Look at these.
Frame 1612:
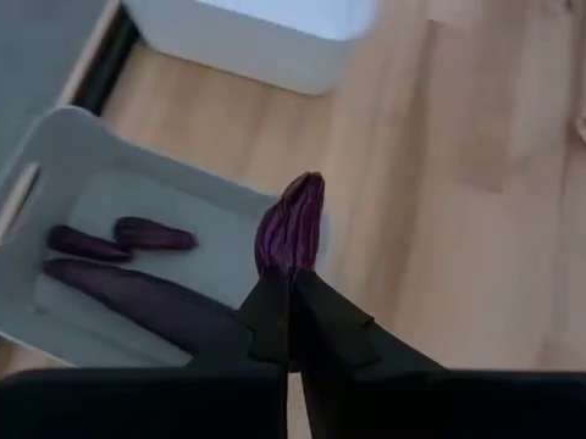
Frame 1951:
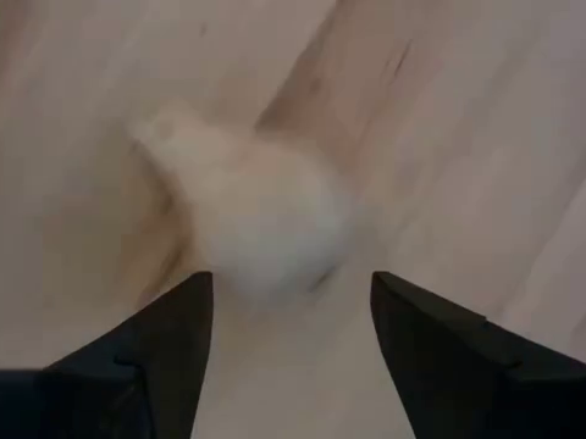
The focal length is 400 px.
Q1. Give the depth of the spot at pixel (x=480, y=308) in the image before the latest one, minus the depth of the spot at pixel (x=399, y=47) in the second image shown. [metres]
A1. 0.165

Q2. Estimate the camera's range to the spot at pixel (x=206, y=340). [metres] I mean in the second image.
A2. 0.096

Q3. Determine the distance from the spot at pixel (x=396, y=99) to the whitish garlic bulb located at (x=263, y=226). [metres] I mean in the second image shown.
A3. 0.069

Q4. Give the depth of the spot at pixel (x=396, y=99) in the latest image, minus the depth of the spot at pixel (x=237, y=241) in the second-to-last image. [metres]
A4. -0.154

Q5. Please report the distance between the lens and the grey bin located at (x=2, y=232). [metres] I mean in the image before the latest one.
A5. 0.230

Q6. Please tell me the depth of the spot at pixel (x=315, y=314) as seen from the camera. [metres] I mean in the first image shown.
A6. 0.080

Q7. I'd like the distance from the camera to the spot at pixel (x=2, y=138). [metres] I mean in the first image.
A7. 1.128

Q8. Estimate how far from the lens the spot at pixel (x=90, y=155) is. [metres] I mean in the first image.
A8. 0.277

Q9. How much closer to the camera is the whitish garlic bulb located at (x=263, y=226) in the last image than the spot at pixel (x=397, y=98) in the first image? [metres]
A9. 0.227

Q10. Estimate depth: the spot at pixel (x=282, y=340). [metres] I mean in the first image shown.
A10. 0.067

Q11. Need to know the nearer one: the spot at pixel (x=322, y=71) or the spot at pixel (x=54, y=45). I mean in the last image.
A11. spot at pixel (x=54, y=45)

